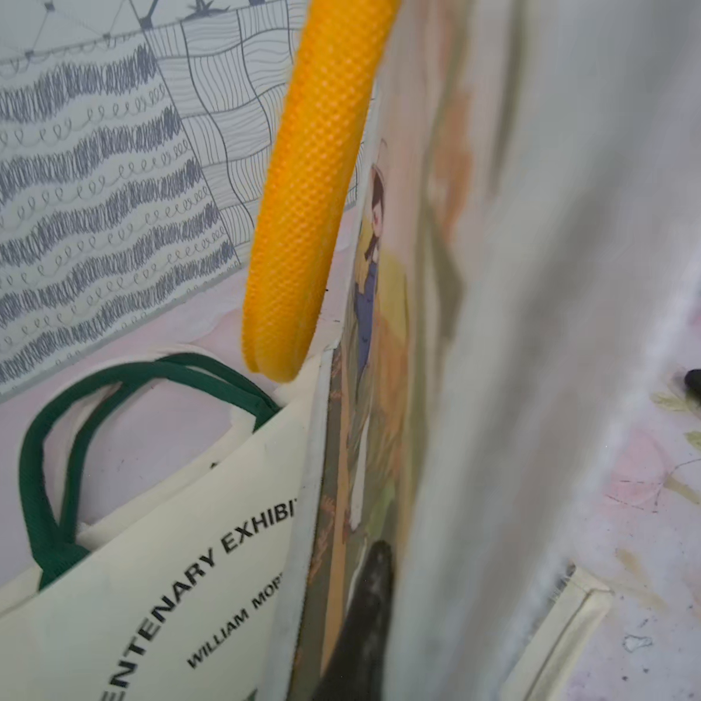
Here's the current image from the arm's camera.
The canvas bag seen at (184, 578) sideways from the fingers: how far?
Roughly 0.154 m left.
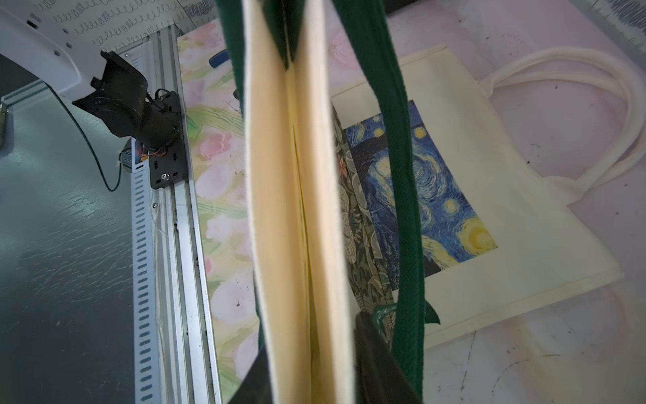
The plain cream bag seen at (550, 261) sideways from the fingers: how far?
Roughly 0.280 m right.
